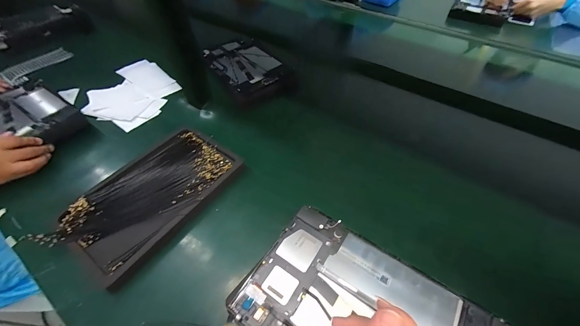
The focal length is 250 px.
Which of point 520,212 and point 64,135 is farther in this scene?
point 64,135

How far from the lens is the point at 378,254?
28.7 centimetres

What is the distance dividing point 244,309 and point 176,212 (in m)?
0.181

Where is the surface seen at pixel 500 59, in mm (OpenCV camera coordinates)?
(908, -448, 1065)

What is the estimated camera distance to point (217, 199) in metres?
0.399

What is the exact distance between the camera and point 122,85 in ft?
1.901

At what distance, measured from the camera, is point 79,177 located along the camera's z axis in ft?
1.457

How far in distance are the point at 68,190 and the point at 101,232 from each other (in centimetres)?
15.0

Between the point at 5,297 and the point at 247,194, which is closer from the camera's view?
the point at 247,194

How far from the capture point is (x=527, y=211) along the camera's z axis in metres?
0.368

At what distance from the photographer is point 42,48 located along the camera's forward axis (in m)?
0.725

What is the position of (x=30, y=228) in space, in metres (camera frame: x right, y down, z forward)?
(-0.397, 0.100, 0.378)

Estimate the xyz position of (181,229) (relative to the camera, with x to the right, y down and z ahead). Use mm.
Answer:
(-158, 97, 361)

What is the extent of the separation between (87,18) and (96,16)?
0.029m

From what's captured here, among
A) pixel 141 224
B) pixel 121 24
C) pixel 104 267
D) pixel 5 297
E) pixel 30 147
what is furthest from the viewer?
pixel 121 24

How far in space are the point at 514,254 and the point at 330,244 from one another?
29.2 centimetres

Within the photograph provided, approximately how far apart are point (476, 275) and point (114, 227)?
549 mm

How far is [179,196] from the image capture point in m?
0.381

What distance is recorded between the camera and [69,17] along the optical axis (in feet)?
2.516

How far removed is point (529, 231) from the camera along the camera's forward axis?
14.13 inches

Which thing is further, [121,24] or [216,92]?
[121,24]

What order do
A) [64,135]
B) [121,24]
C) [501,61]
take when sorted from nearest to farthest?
[64,135]
[121,24]
[501,61]

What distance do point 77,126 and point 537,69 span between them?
154.5 cm
